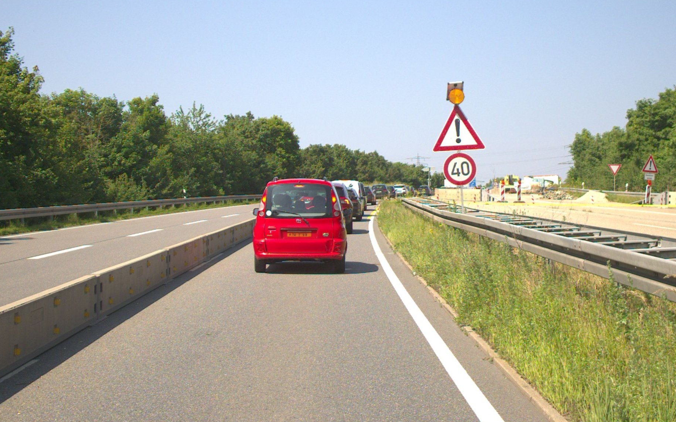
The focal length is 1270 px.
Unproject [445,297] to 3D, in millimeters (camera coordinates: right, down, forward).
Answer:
(1461, 1170, 17217)

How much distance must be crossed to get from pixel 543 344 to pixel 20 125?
43418mm

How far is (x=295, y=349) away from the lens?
11983 mm

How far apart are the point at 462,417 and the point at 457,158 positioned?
64.0ft

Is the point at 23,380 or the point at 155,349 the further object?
the point at 155,349

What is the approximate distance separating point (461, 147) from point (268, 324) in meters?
14.3

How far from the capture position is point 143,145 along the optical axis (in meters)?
79.5

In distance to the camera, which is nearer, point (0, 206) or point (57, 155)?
point (0, 206)

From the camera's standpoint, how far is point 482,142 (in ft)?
91.2

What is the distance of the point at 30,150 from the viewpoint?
5205cm

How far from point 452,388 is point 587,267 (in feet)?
11.0

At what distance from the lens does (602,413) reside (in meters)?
8.02

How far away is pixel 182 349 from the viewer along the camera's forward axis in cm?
1199

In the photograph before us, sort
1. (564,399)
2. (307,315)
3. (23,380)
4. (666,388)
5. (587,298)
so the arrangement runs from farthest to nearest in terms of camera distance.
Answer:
(307,315), (587,298), (23,380), (564,399), (666,388)

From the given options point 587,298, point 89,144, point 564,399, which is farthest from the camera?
point 89,144

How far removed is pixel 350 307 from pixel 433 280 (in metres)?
3.97

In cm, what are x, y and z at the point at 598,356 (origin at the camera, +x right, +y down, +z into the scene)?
(193, 107, 941)

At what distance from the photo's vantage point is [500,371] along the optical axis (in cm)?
1050

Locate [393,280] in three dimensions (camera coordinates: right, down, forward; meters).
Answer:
(0.90, 1.12, 20.67)

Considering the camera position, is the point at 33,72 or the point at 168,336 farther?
the point at 33,72

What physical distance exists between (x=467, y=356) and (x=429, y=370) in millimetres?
929

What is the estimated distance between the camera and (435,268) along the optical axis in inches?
818

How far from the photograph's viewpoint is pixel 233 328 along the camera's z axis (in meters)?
13.7
